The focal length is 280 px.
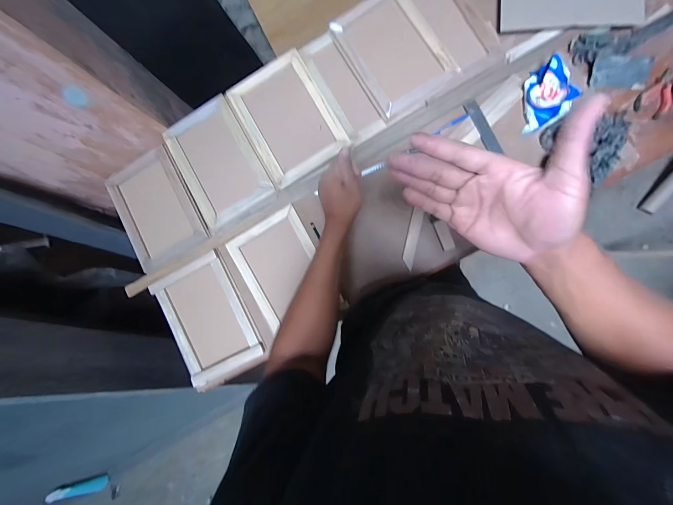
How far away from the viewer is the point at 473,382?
25.2 cm

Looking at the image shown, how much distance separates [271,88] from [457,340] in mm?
720

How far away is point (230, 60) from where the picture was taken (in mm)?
835

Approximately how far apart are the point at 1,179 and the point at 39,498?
1463 mm

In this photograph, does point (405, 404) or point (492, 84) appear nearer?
point (405, 404)

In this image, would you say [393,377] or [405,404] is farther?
[393,377]

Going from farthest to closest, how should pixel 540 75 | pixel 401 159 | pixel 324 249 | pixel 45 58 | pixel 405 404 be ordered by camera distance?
pixel 540 75 → pixel 45 58 → pixel 324 249 → pixel 401 159 → pixel 405 404

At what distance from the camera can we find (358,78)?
2.286ft

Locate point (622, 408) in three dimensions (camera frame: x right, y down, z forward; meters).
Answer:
(0.211, 0.115, 0.209)

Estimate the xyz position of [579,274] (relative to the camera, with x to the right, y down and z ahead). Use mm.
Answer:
(239, 21, 279)

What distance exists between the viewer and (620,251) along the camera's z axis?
1321 millimetres

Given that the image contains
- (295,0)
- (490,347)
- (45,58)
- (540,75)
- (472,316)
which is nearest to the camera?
(490,347)

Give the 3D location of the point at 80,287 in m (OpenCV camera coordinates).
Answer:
(-0.775, 0.105, 0.856)

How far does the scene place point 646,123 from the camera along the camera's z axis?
0.634 meters

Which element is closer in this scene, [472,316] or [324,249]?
[472,316]

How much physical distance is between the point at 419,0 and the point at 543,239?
30.02 inches

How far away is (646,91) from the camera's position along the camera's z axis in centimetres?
63.7

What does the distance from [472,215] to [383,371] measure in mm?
189

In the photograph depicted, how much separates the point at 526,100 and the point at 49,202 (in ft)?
4.042

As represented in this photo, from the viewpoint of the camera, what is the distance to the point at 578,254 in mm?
272

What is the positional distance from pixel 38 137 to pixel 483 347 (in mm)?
987

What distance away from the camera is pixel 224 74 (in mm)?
847

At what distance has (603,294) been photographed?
0.920 feet
